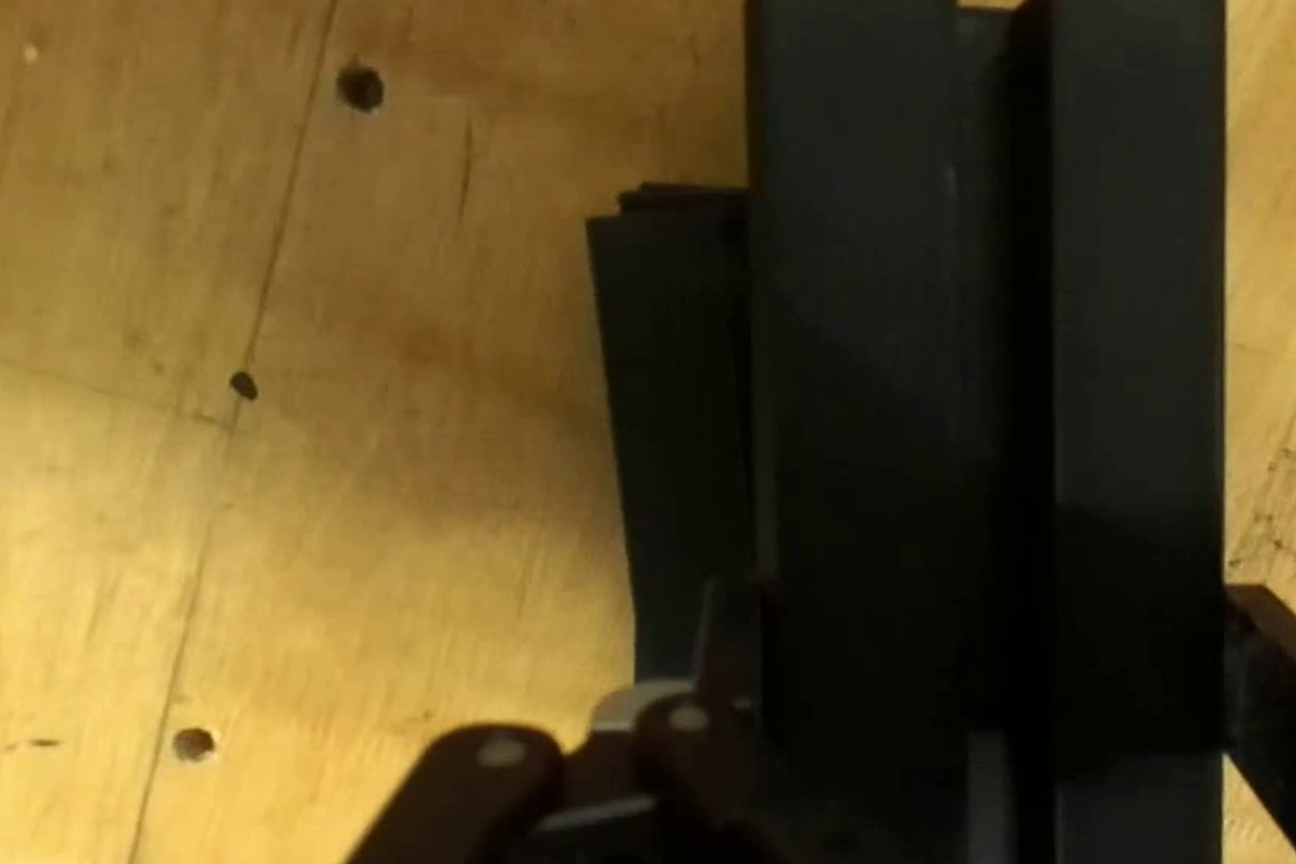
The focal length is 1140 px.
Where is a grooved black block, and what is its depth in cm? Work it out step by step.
Position in the image: (1118, 41)
Edge pixels: (1023, 432), (1221, 432)
Span in the image = 1221 - 1023 = 198 px
Actual span ≈ 2.5 cm
Depth = focal length × actual span / span in the image = 1140 × 2.5 / 198 = 14.4 cm
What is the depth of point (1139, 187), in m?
0.140
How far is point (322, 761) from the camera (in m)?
0.279
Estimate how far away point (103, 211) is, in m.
0.242
